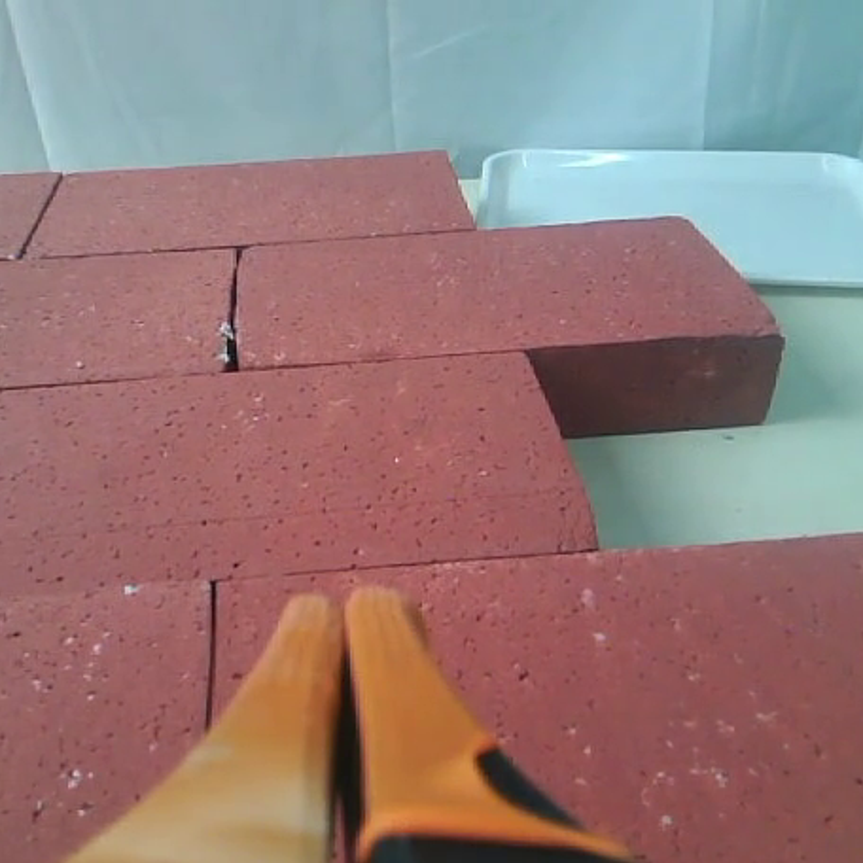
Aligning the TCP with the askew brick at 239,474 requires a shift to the left.
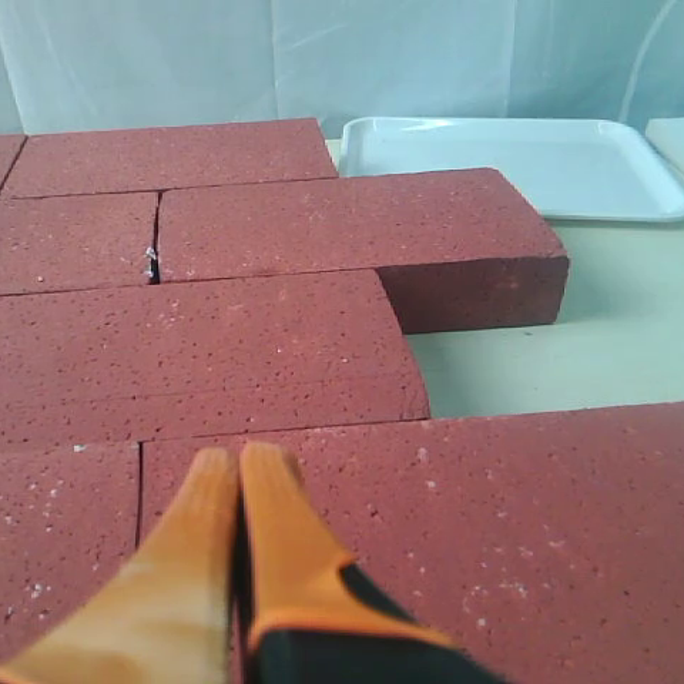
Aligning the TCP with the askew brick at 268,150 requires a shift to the right.
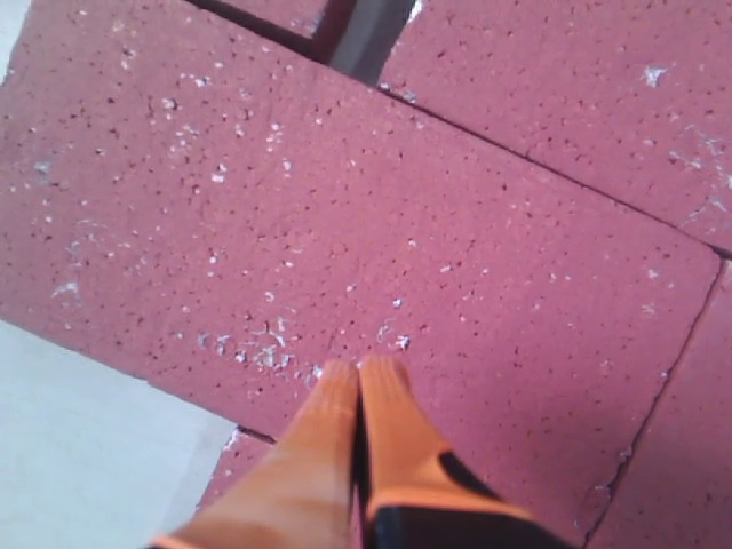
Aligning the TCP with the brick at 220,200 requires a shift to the left.
